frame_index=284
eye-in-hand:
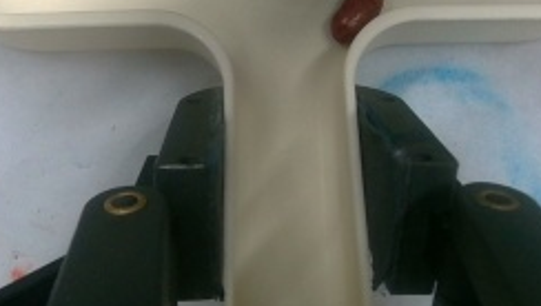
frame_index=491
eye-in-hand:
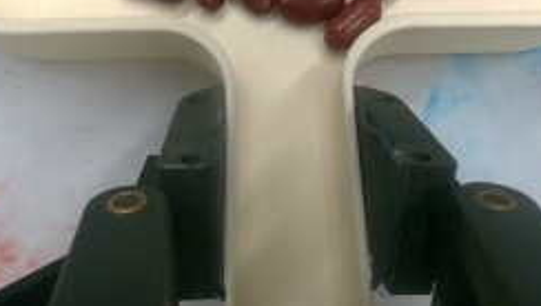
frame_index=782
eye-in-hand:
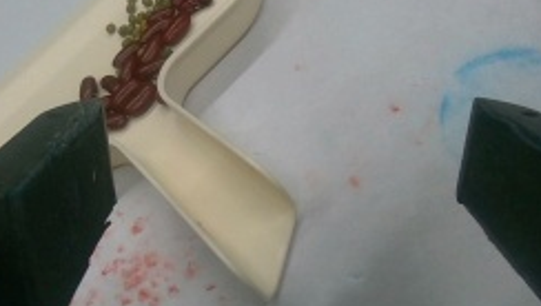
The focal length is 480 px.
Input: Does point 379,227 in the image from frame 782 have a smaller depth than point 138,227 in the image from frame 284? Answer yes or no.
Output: no
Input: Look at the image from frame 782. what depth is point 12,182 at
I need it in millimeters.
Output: 72
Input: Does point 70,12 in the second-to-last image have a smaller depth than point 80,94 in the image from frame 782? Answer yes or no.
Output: yes
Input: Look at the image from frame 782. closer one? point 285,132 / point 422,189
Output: point 422,189
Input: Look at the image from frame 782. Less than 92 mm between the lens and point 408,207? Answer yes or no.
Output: no
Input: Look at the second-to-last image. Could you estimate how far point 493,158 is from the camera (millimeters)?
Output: 117
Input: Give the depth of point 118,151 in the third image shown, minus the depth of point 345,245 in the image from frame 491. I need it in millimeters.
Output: 86
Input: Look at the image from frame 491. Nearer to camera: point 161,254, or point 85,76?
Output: point 161,254
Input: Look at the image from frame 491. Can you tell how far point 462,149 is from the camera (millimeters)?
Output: 118
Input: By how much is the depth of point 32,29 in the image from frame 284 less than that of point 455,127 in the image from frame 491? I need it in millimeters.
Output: 24
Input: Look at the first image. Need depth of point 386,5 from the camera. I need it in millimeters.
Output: 119
